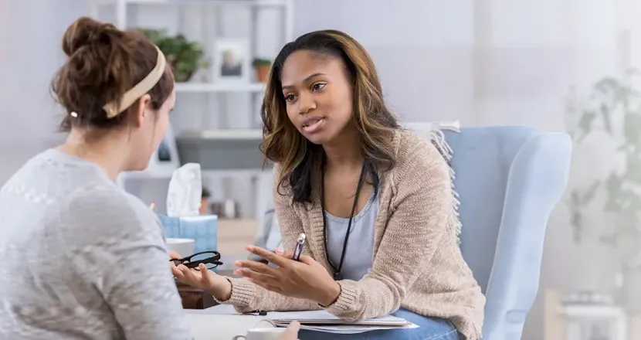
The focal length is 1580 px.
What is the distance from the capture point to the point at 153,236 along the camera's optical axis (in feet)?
6.12

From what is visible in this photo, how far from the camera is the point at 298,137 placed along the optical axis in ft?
10.9

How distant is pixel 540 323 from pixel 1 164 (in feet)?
8.44

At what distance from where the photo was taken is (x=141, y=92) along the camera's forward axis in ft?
6.50

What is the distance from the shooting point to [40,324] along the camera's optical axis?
187cm

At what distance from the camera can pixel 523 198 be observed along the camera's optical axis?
357 cm

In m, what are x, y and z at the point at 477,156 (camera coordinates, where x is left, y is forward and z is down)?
(-0.39, 3.92, -0.03)

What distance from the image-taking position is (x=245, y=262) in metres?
2.52

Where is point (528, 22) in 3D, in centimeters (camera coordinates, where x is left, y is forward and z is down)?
(-73, 556, -52)

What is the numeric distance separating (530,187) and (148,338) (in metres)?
1.85

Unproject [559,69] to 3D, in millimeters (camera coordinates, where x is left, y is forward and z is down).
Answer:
(-796, 5270, -336)

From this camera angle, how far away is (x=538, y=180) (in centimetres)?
356

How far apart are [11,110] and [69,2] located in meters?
0.85

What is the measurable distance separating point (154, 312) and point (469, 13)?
187 inches

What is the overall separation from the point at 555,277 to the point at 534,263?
1842mm

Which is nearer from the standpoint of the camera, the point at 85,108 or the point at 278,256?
the point at 85,108

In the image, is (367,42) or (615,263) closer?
(615,263)

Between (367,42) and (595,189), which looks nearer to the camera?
(595,189)

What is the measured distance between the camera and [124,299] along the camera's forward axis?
183 centimetres

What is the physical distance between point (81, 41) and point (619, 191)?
10.2 ft

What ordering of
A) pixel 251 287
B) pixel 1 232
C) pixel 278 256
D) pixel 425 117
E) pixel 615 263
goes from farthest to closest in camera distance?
pixel 425 117
pixel 615 263
pixel 251 287
pixel 278 256
pixel 1 232

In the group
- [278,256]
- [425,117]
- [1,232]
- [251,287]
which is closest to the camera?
[1,232]

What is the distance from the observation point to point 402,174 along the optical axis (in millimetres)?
3073
